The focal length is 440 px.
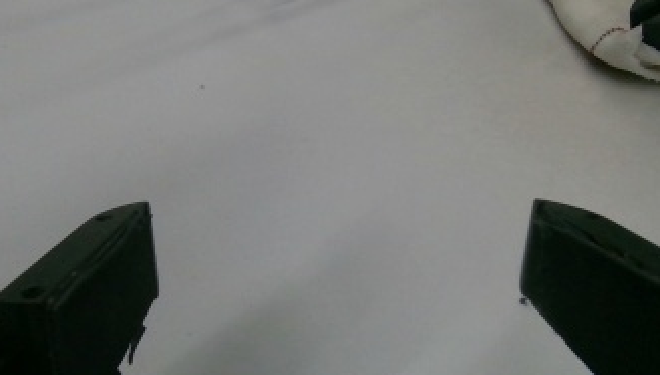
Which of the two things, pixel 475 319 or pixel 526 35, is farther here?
pixel 526 35

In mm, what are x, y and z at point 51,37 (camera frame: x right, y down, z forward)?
(-145, -78, 215)

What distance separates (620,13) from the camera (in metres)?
0.303

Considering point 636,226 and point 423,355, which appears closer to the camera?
point 423,355

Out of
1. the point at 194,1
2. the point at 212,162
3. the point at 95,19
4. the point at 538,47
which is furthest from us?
the point at 538,47

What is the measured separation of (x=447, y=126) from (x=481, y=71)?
0.055 m

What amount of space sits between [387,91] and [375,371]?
0.140m

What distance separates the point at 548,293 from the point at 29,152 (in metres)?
0.188

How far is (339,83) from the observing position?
8.94 inches

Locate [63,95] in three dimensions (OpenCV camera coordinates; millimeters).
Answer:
(-123, -42, 191)

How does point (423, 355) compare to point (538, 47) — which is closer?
point (423, 355)

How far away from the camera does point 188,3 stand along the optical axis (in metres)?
0.253

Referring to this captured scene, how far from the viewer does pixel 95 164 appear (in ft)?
0.561

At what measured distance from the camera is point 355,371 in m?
0.138

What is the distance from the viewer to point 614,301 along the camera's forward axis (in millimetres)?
75

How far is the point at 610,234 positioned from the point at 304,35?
204 mm

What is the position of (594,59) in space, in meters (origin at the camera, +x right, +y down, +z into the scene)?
(0.159, -0.077, 0.278)

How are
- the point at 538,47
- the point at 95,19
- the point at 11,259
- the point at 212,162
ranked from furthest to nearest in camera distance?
the point at 538,47 → the point at 95,19 → the point at 212,162 → the point at 11,259

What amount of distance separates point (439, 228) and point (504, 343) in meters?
0.048

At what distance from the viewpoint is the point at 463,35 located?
0.274 meters

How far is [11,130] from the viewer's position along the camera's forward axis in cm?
17.5

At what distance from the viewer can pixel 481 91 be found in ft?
0.790

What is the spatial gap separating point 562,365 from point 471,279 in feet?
0.129
